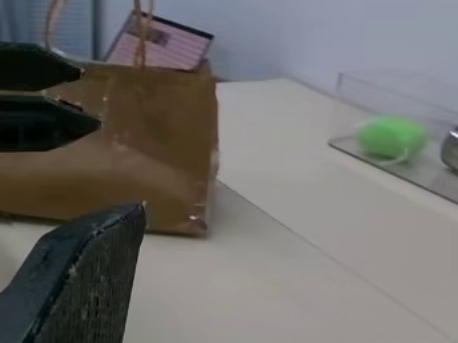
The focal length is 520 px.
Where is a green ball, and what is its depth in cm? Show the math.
Location: (390, 136)
Edge pixels: (357, 138), (428, 138)
Size in the image = 428 − 357 = 71 px
Real size ≈ 8.5 cm
Distance = focal length × real size ÷ size in the image = 520 × 8.5 ÷ 71 = 62.3 cm
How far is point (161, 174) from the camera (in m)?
0.41
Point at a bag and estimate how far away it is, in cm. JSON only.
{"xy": [151, 154], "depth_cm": 41.1}
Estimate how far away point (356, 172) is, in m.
0.58
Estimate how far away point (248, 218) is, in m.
0.45
